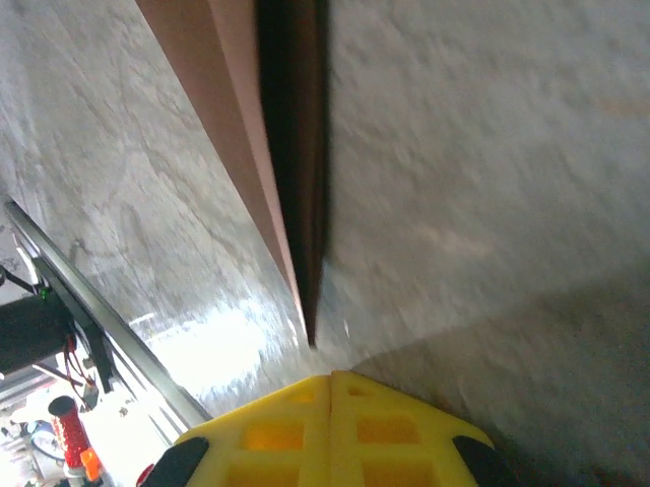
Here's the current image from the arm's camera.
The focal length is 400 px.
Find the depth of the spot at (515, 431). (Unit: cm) about 6.3 cm
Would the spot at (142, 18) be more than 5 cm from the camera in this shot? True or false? true
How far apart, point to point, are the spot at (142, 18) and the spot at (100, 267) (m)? about 0.178 m
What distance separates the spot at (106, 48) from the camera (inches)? about 5.3 in
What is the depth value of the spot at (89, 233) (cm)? about 23.6 cm
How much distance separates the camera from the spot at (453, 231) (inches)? about 2.4 in
